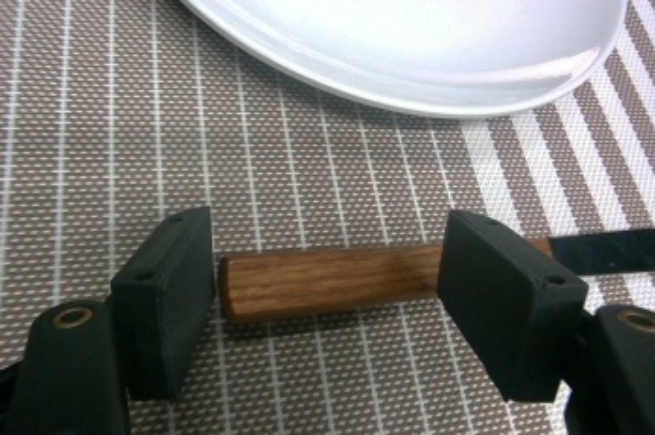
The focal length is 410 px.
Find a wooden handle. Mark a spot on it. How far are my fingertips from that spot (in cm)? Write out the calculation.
Where the fingertips would meet: at (325, 252), depth ≈ 11.4 cm
Wooden handle: at (280, 285), depth ≈ 9.7 cm
Forward = object depth − fingertip depth = 9.7 − 11.4 = -1.7 cm
Right of the fingertips ≈ -1.2 cm
Down from the fingertips ≈ 0.7 cm
Distance = √(forward² + right² + down²) = √((-1.7)² + (-1.2)² + 0.7²) = 2.2 cm
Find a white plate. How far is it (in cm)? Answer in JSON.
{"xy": [438, 59], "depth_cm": 14.7}
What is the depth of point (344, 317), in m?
0.111
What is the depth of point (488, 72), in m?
0.143
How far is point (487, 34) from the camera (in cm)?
15.8
